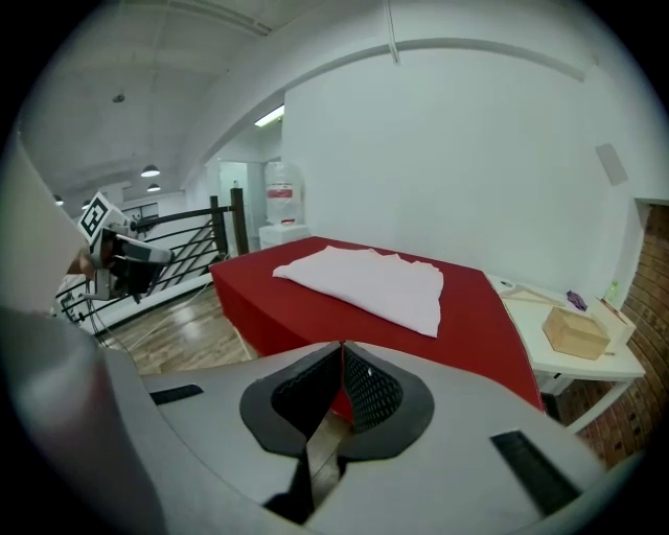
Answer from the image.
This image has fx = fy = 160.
Q: Depth to the surface at x=368, y=280, please.
A: 540 mm
Q: Looking at this photo, what's the depth of the surface at x=261, y=319?
A: 396 mm
Q: Let me know the depth of the surface at x=315, y=192.
A: 1119 mm
Q: What's the distance from my viewpoint to the surface at x=439, y=225?
A: 749 mm
